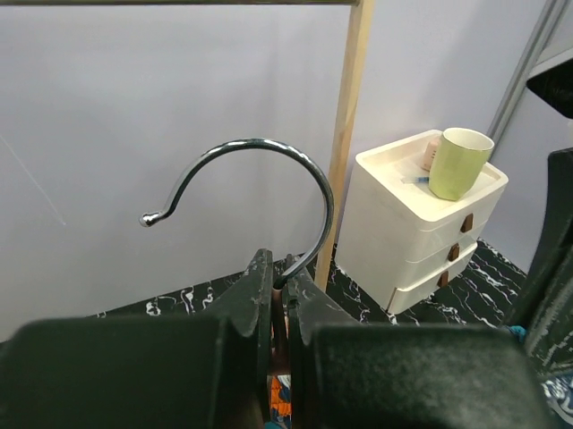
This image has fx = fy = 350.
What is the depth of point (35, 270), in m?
0.57
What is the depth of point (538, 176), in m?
0.82
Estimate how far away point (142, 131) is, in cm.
51.1
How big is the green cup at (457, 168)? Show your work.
True size ≈ 12.8 cm
Edges: (447, 198), (471, 130)
Size in the image = √((471 - 447)² + (198 - 130)²) = 72 px
